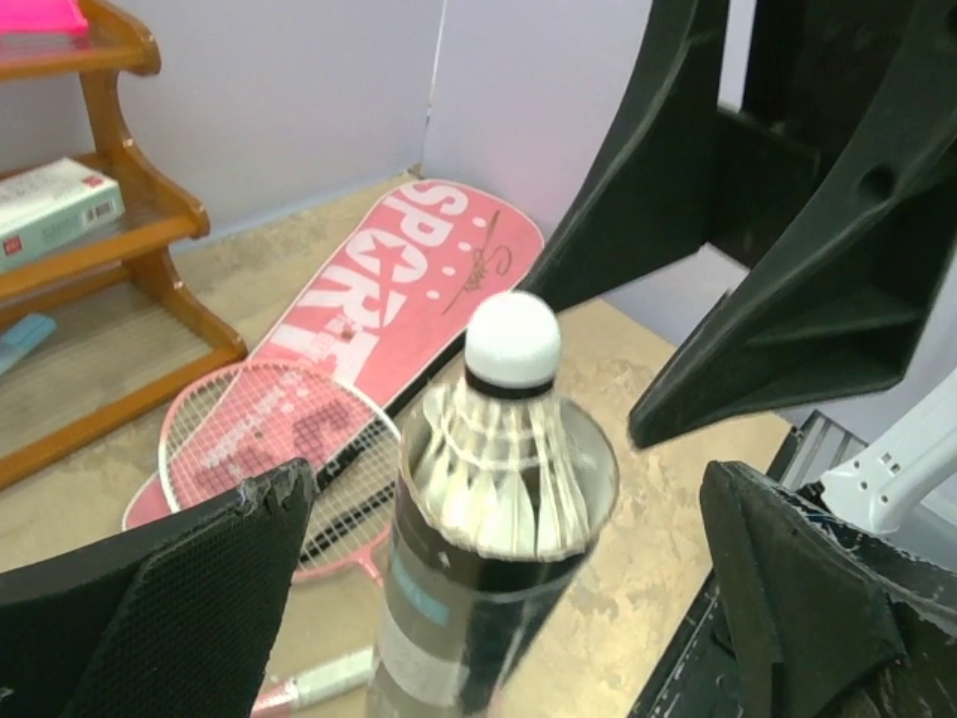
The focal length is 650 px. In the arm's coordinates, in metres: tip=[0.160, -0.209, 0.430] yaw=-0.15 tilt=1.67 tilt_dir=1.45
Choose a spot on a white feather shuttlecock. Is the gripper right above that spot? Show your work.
White feather shuttlecock: at (504, 500)
Where the gripper would land: (497, 540)
Offset right in the image ≈ 0.000 m
Offset up in the image ≈ 0.008 m
Image right, in the arm's axes = (cos(yaw), sin(yaw)) = (cos(-0.15), sin(-0.15)) = (0.989, -0.149)
Image up, in the arm's axes = (-sin(yaw), cos(yaw)) = (0.149, 0.989)
Move = offset right · image right + offset up · image up = 0.000 · (0.989, -0.149) + 0.008 · (0.149, 0.989) = (0.001, 0.008) m
Goal = tip + move = (0.160, -0.209) + (0.001, 0.008) = (0.161, -0.201) m
Distance to move = √(0.001² + 0.008²) = 0.008 m
Lined up (within 0.02 m)? 0.008 < 0.02, so yes
